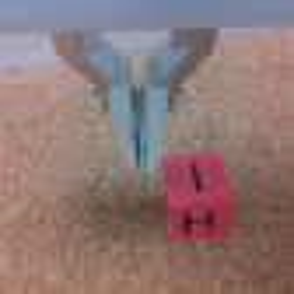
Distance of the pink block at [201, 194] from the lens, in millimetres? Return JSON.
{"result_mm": 192}
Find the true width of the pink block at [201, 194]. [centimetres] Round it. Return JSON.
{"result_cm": 3}
